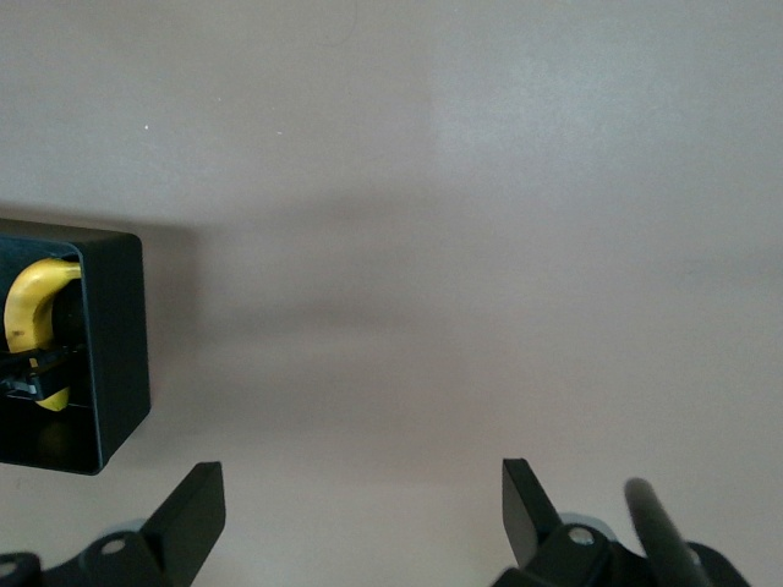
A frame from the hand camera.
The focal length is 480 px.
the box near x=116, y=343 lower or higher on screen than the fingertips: higher
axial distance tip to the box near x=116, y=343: 31.9 centimetres
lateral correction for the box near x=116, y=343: left: 27.0 centimetres
